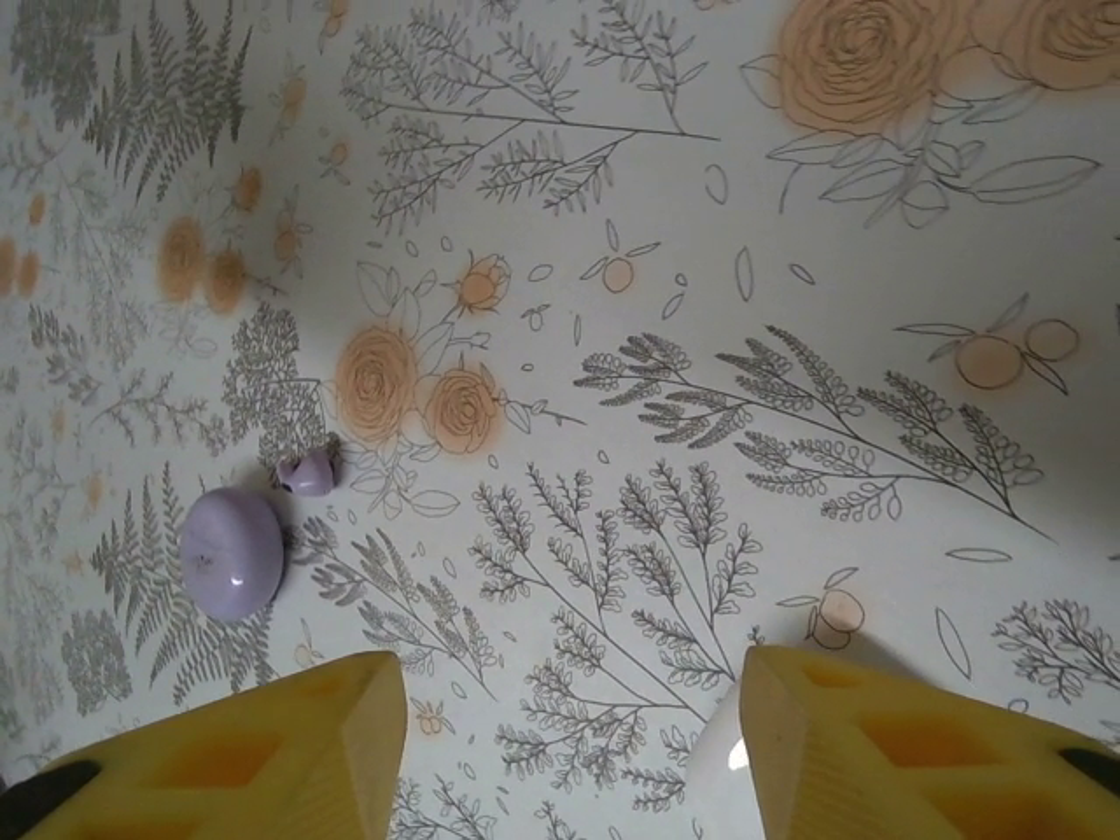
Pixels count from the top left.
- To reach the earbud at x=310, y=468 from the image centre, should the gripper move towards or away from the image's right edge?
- Away from
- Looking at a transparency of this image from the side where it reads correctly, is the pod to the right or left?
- Left
